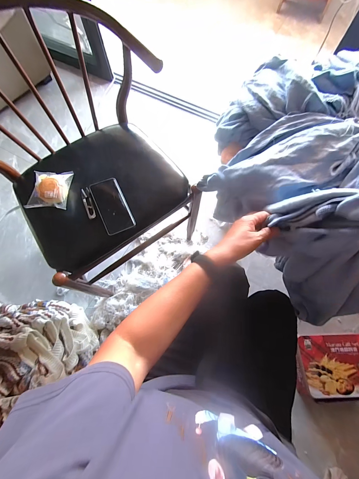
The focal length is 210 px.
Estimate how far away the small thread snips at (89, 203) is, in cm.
57.6
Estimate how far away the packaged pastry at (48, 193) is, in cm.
56.1
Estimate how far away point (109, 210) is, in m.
0.570
